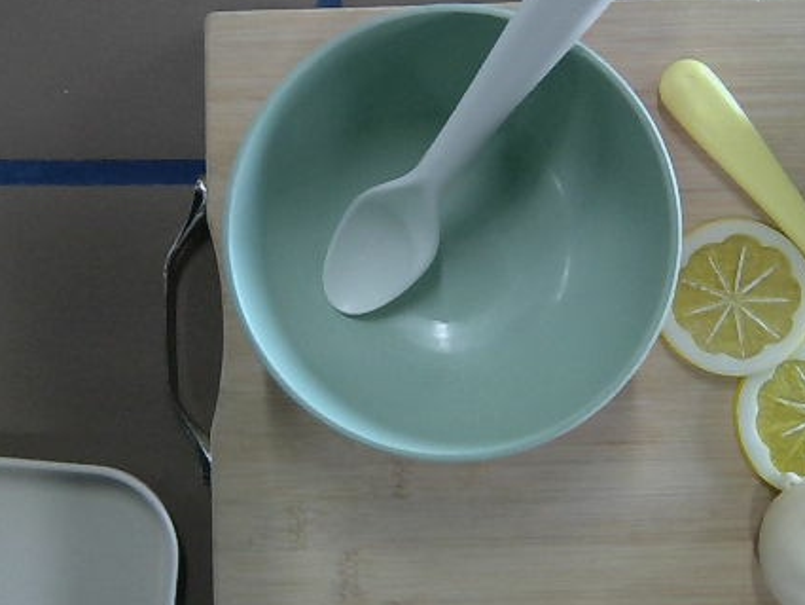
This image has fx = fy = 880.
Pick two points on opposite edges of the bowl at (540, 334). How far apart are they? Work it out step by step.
Physical size ≈ 13.5 cm
Opposite edges: (453, 6), (453, 459)
Size in pixels = 459 - 6 = 453 px
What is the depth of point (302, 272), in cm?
29.7
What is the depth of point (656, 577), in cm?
32.6
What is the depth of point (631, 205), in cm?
27.0
